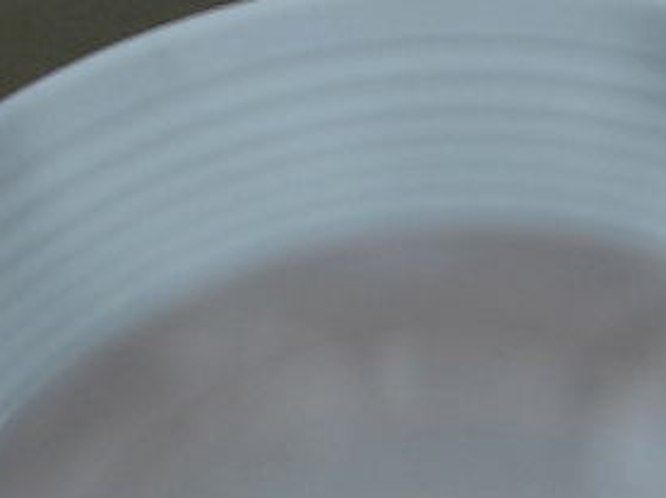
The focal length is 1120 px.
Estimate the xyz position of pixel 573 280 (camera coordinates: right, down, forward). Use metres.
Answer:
(0.032, 0.004, 0.149)

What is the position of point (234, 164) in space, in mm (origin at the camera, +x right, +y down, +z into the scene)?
(-12, -11, 141)

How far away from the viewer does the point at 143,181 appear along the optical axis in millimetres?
140

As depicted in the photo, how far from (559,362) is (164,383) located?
0.05m

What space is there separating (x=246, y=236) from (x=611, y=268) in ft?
0.16

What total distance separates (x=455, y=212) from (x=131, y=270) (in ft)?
0.14

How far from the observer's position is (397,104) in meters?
0.14

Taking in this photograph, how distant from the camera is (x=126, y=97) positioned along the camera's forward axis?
13.6 cm

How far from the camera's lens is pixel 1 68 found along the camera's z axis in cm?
16.5

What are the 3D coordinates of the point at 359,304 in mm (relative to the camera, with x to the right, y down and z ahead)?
(4, 7, 152)

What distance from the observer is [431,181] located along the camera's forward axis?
14.3 centimetres

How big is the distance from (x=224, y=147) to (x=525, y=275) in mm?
44

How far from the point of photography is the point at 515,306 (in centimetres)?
15.2

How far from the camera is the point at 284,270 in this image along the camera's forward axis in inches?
5.82

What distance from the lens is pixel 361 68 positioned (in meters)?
0.14

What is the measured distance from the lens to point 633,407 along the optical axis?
0.507 ft
